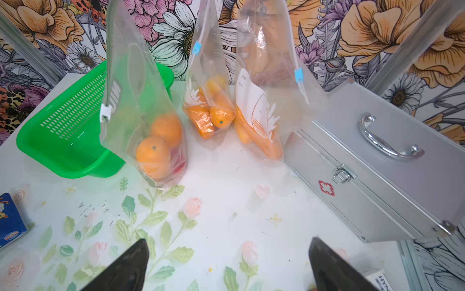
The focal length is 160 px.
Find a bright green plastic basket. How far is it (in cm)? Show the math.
Position in the image: (58, 138)
Opposite edges: (56, 97), (116, 172)
Size in pixels = sqrt((116 - 56)**2 + (172 - 97)**2) = 96 px
Actual size ~ 25.8 cm
Depth = focal length * actual size / size in pixels = 160 * 25.8 / 96 = 43.0 cm
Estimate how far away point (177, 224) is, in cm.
37.7
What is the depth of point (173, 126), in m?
0.35
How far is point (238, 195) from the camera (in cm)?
40.4
